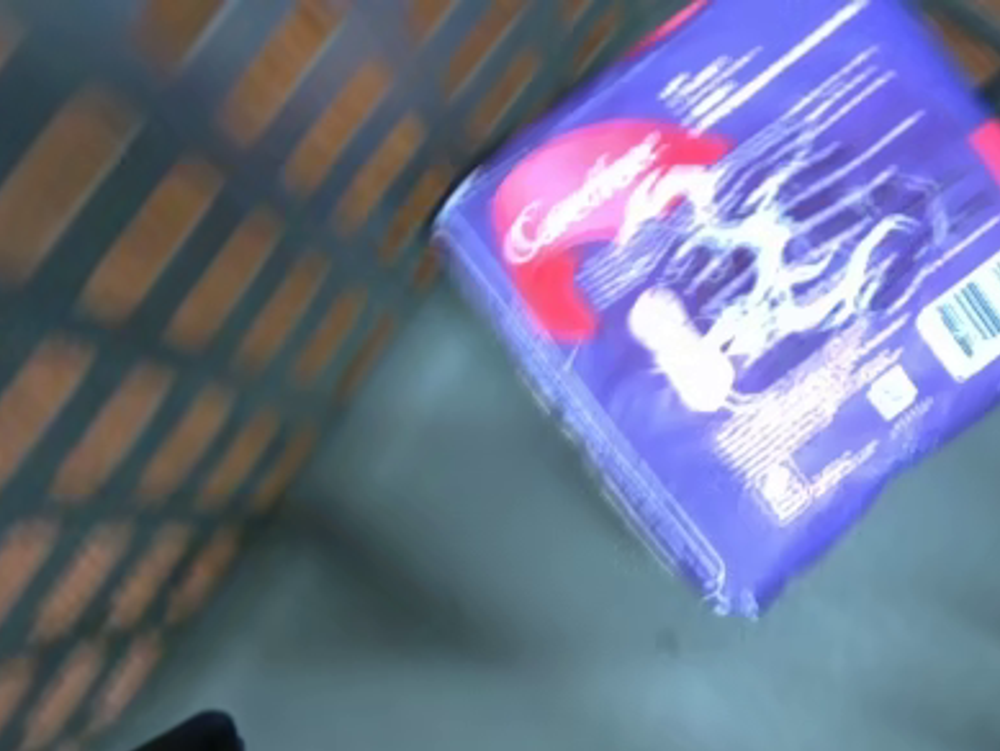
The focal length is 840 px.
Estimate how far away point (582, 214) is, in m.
0.192
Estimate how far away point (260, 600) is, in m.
0.245
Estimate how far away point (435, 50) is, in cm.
16.5
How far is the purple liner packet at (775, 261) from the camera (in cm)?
19.6
